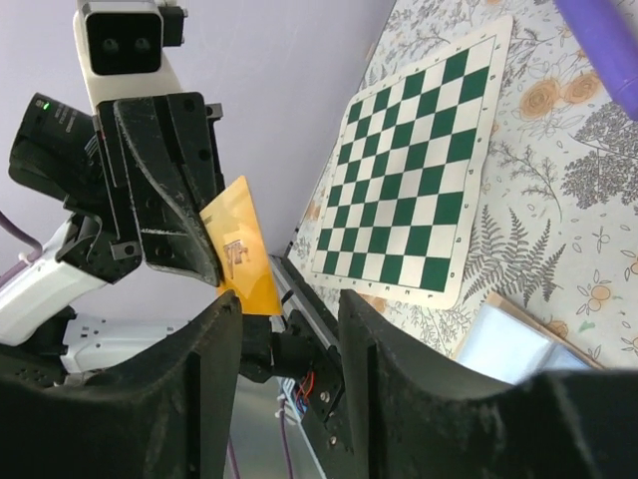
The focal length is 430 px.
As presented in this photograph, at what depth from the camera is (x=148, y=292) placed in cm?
83.0

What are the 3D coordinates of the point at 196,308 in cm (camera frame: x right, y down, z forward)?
(-25.6, 14.4, 88.3)

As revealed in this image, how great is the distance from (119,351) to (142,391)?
0.505 metres

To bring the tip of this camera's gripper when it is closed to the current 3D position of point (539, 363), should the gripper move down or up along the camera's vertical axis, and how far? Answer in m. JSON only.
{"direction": "down", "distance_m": 0.075}

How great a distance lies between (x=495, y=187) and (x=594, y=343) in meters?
0.175

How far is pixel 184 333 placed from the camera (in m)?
0.100

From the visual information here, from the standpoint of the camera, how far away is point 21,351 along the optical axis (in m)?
0.462

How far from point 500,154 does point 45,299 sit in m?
0.481

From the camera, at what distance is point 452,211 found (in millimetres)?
478

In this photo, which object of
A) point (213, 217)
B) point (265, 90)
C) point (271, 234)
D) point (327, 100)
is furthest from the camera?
point (271, 234)

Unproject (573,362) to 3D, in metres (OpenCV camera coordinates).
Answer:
(0.183, 0.089, 0.320)

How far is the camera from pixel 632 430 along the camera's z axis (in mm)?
32

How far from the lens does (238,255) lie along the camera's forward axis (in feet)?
0.620

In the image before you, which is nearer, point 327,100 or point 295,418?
point 295,418

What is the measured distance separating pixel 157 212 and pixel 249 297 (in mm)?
105

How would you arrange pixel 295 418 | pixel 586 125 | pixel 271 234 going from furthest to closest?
1. pixel 271 234
2. pixel 295 418
3. pixel 586 125

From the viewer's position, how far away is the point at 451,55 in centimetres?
55.6

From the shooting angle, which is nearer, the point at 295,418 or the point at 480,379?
the point at 480,379

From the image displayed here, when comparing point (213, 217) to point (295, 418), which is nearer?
point (213, 217)

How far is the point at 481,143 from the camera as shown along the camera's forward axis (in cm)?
47.0

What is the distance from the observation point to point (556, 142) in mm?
395

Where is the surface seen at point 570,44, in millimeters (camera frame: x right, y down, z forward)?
(230, -179, 410)

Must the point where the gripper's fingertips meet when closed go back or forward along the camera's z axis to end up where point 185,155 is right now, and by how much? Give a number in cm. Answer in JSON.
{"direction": "forward", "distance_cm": 9.1}

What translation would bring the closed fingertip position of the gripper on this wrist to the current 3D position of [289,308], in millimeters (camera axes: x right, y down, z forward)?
(-42, 99, 588)

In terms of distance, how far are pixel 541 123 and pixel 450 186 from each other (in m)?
0.111

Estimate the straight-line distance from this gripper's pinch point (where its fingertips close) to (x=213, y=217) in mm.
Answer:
73

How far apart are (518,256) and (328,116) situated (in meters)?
0.541
